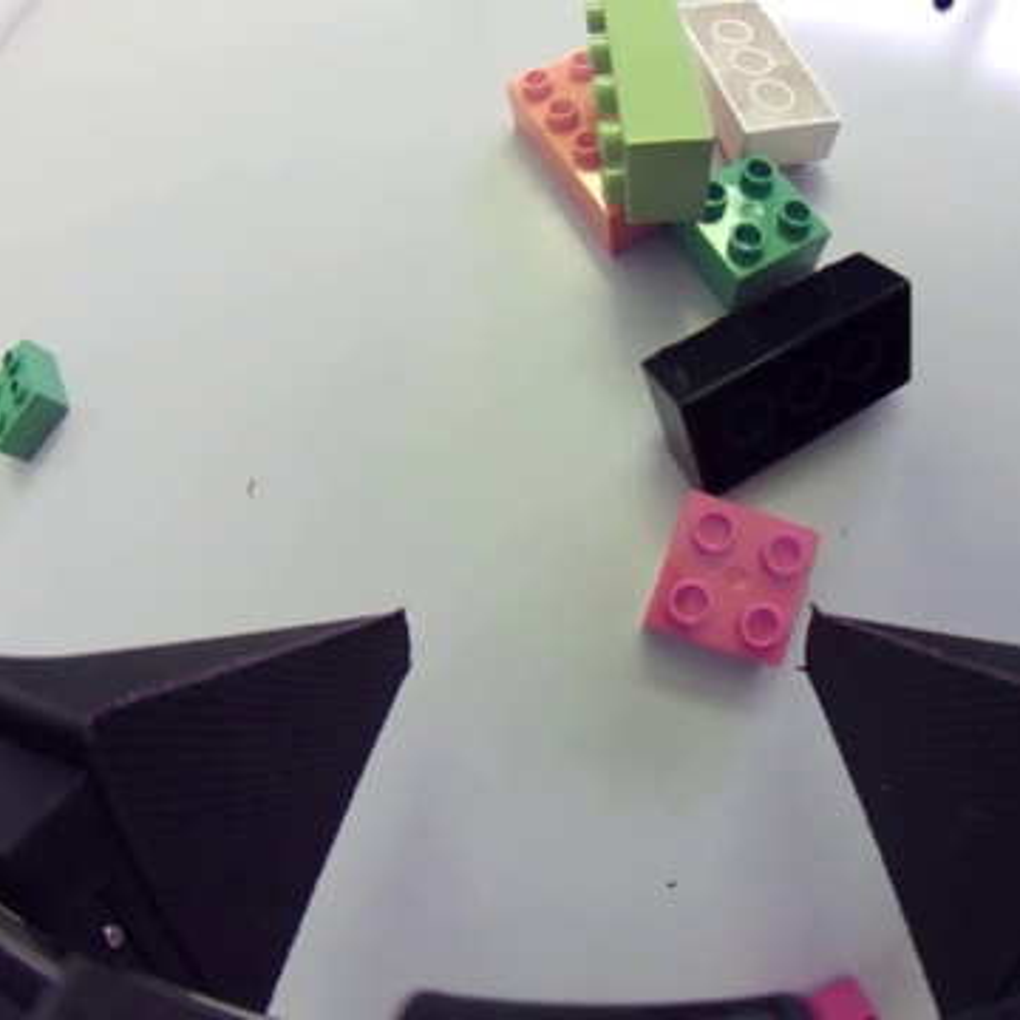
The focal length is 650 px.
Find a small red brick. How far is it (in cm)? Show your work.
Location: (732, 576)
Edge pixels: (712, 649), (756, 511)
Size in the image = sqrt((756 - 712)^2 + (649 - 511)^2) = 145 px
True size ≈ 3.1 cm
Distance = focal length * true size / size in the image = 650 * 3.1 / 145 = 13.9 cm
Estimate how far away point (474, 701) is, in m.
0.148
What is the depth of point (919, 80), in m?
0.189
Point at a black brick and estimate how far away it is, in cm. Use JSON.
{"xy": [780, 369], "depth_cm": 13.3}
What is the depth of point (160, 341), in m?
0.178
